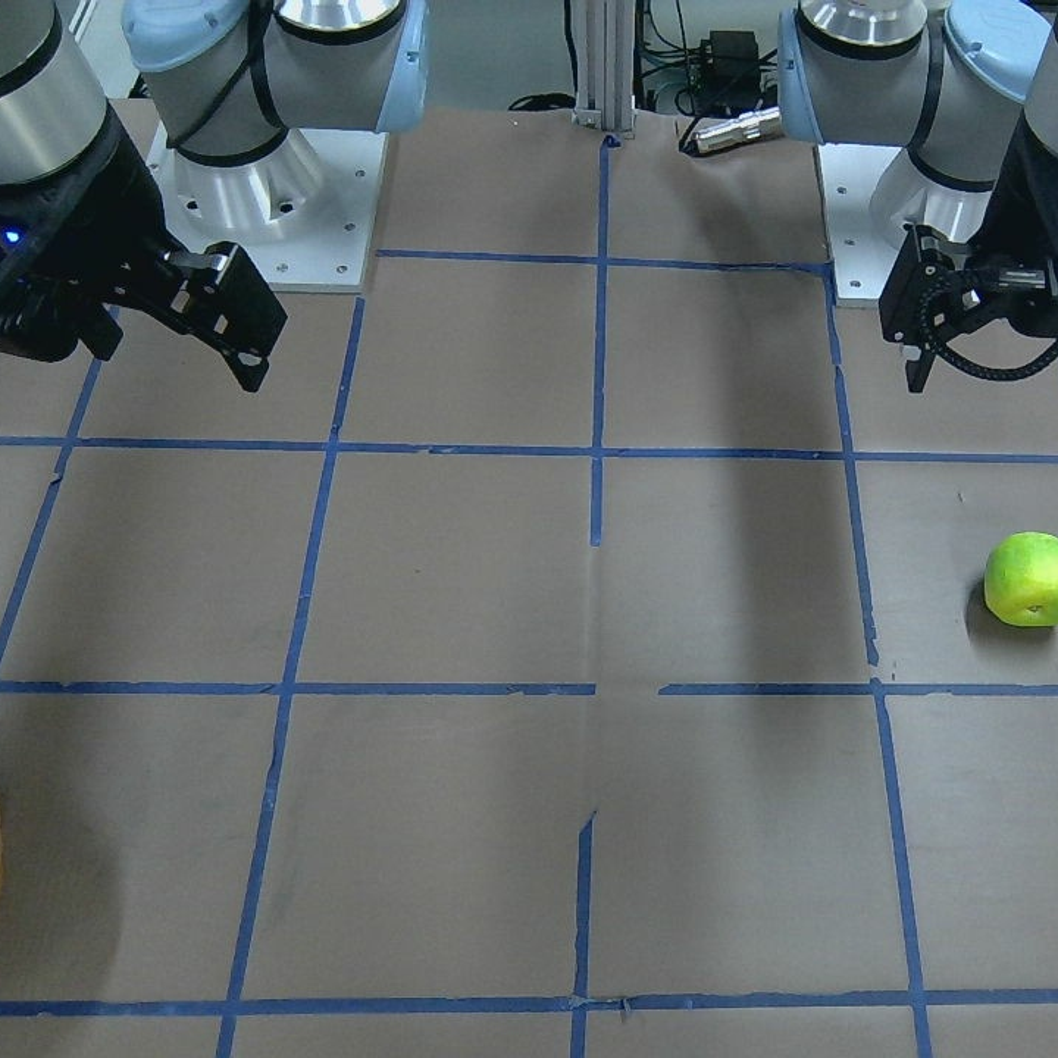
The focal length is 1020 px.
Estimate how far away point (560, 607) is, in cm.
88.7
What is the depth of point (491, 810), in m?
0.798
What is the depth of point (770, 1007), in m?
0.739
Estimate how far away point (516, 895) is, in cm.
76.7
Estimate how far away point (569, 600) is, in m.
0.889
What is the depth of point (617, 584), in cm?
90.2
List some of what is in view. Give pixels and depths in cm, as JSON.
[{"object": "aluminium frame post", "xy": [604, 27], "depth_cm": 109.1}]
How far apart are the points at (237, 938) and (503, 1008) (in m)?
0.201
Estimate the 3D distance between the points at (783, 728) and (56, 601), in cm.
62.4
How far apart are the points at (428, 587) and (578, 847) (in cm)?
26.4
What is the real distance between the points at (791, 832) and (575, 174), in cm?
75.6
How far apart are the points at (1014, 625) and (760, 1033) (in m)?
0.401
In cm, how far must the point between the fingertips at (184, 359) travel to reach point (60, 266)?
13.0
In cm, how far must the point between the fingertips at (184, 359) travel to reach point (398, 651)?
33.5
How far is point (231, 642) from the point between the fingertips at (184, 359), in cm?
33.7
